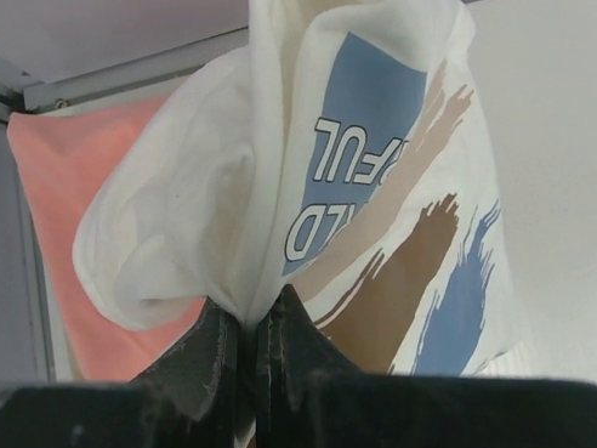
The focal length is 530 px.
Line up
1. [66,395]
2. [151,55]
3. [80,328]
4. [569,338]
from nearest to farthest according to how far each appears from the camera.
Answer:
[66,395], [80,328], [569,338], [151,55]

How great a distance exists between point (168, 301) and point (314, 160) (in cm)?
5.3

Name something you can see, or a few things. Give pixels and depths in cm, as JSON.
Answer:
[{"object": "white printed t-shirt", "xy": [359, 175], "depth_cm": 12.8}]

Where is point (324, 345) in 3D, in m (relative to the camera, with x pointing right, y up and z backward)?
(0.005, -0.022, -0.094)

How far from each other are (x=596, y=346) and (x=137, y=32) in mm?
408

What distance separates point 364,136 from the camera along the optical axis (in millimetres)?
123

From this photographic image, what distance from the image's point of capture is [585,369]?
1.192 feet

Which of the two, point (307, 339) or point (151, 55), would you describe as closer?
point (307, 339)

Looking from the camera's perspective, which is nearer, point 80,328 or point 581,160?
point 80,328

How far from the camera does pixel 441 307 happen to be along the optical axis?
0.704 feet

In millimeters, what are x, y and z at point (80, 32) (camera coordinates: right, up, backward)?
(-170, 149, -396)

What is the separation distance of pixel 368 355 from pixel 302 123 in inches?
3.93

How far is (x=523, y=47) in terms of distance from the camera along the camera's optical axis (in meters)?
0.39

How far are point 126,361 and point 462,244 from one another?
19.3 centimetres

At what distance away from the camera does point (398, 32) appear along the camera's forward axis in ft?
0.39

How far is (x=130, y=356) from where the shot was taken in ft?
0.96

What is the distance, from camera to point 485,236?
24.3cm

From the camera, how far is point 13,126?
0.28 meters
